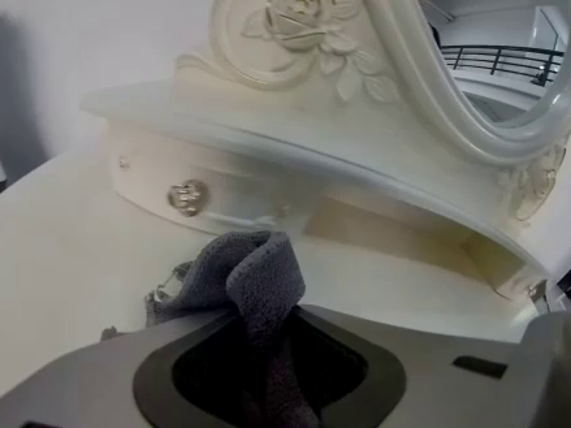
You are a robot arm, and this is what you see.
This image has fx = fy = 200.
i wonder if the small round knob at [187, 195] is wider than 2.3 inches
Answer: no
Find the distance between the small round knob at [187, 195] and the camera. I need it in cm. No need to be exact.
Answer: 12
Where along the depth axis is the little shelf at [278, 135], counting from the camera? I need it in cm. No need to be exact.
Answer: 10
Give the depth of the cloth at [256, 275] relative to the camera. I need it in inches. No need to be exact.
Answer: 3
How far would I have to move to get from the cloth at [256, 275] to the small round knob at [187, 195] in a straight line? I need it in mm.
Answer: 69
